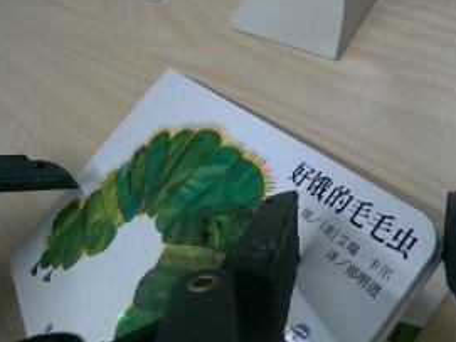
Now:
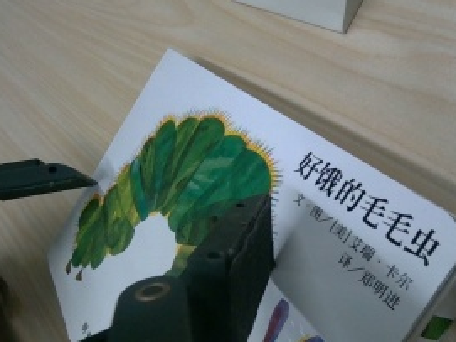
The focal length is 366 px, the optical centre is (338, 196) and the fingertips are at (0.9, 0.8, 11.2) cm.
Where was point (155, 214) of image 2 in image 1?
[142, 216]
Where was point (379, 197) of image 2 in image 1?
[365, 201]
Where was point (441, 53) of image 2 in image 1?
[421, 78]
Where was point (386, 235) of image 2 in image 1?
[370, 233]
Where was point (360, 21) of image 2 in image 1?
[351, 51]
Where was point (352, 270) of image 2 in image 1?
[339, 263]
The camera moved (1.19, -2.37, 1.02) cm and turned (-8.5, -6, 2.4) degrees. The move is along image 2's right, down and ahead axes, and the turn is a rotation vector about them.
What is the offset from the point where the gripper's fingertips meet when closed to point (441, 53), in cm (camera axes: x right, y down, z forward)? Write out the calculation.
Match in image 1: (421, 78)
Lens distortion: small
Corrected for the turn = (421, 78) rotated by (8.5, 6, -2.4) degrees = (463, 5)
Shift in y = 5 − 53 = -48 px
Pixels from centre = 5 − 196 = -191 px
Depth = (focal length × move down − pixels from centre × move ahead) / shift = (366 × (-2.37) − (-191) × 1.02) / (-48) = (-867.42 − (-194.82)) / (-48) = -672.6 / (-48) = 14.0 cm
Right of the camera = (x − centre x) × depth / focal length = (441 − 338) × 14.0 / 366 = 3.9 cm
Down from the camera = (y − centre y) × depth / focal length = (53 − 196) × 14.0 / 366 = -5.5 cm
From the fingertips = (right, down, depth) − fingertips = (3.9, -5.5, 14.0) − (0.9, 0.8, 11.2) = (3.0, -6.3, 2.8) cm
Between the fingers? no
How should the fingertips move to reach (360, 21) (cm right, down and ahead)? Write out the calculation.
Match in image 1: (351, 51)
Lens distortion: small
Corrected for the turn = (351, 51) rotated by (8.5, 6, -2.4) degrees = (384, -19)
Shift in y = -19 − 21 = -40 px
Pixels from centre = -19 − 196 = -215 px
Depth = (focal length × move down − pixels from centre × move ahead) / shift = (366 × (-2.37) − (-215) × 1.02) / (-40) = (-867.42 − (-219.3)) / (-40) = -648.12 / (-40) = 16.2 cm
Right of the camera = (x − centre x) × depth / focal length = (360 − 338) × 16.2 / 366 = 1.0 cm
Down from the camera = (y − centre y) × depth / focal length = (21 − 196) × 16.2 / 366 = -7.7 cm
From the fingertips = (right, down, depth) − fingertips = (1.0, -7.7, 16.2) − (0.9, 0.8, 11.2) = (0.1, -8.5, 5.0) cm
Between the fingers? no
